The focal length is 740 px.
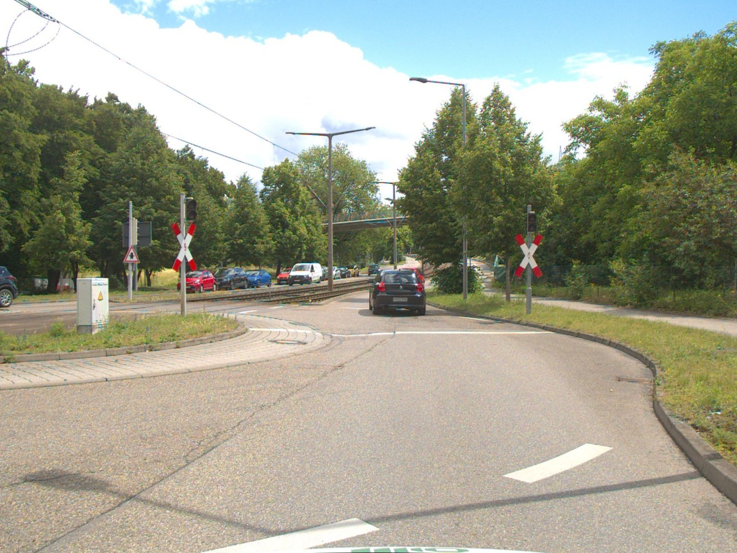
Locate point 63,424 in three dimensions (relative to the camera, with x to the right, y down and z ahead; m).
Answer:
(-2.97, 1.37, 7.27)

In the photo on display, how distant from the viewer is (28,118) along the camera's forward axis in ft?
155

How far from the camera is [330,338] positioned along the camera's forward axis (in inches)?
659

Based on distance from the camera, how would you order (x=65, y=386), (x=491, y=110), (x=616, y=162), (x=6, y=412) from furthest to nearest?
(x=616, y=162) > (x=491, y=110) > (x=65, y=386) > (x=6, y=412)

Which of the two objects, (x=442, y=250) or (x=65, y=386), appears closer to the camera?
(x=65, y=386)

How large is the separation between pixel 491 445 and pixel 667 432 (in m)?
1.91

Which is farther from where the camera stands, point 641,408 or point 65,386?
point 65,386

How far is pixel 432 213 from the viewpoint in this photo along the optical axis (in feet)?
116

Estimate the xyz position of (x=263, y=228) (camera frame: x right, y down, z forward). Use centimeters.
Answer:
(-973, -424, 6918)

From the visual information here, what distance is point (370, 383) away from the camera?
10084 mm

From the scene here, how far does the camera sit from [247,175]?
6976cm

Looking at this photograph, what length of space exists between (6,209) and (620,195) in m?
33.2

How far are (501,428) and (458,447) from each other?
97cm

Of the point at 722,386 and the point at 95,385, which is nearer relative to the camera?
the point at 722,386

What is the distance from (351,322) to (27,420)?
13.9 meters

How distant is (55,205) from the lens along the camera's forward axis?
46.8m

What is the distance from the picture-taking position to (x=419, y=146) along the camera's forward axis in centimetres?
3527

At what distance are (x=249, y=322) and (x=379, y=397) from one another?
1077 cm

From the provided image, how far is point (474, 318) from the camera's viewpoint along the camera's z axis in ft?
74.9

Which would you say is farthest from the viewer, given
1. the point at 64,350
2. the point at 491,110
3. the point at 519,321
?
the point at 491,110

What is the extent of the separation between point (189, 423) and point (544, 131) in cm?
2124

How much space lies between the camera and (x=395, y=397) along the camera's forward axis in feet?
29.6

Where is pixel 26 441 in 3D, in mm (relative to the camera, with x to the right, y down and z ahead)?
(-2993, 1373, 6517)
